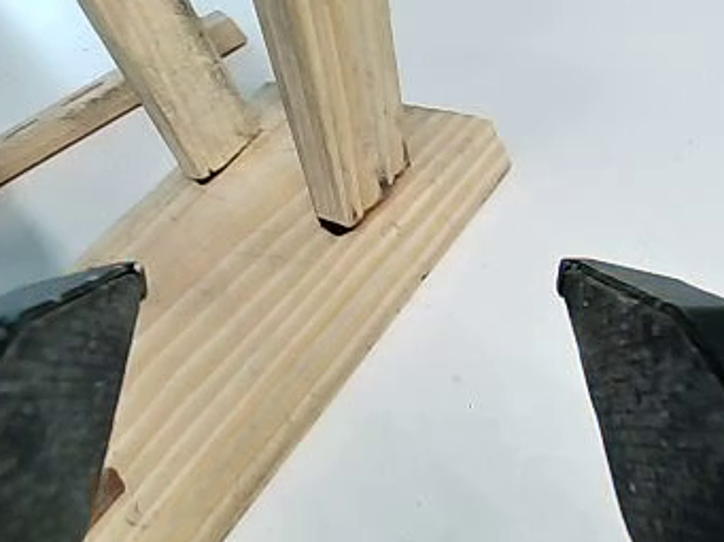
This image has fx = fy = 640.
### Could you figure out which of the spot at (720, 311) and the spot at (219, 453) is farther away?
A: the spot at (219, 453) B: the spot at (720, 311)
A: the spot at (219, 453)

### For the log: distance between the spot at (720, 311) and the spot at (423, 194)?
A: 31.7 centimetres B: 119.9 centimetres C: 61.7 centimetres D: 16.3 centimetres
D: 16.3 centimetres

### Who's farther from the camera here, the spot at (423, 194) or the spot at (408, 492)?
A: the spot at (408, 492) B: the spot at (423, 194)
B: the spot at (423, 194)

### Report the depth value at the spot at (332, 69).
A: 2.1 centimetres B: 4.4 centimetres C: 19.0 centimetres D: 9.2 centimetres
C: 19.0 centimetres

